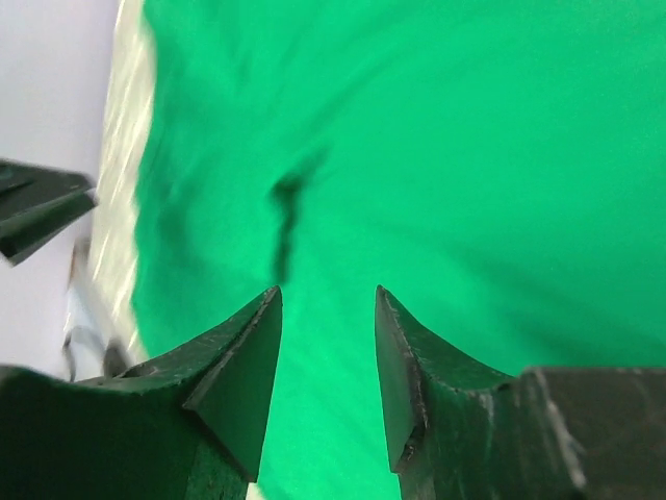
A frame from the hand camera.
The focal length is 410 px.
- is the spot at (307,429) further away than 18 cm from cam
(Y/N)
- Y.
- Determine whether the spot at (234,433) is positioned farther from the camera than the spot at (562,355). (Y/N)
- N.
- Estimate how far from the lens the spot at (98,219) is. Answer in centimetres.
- The depth is 54.0 cm.
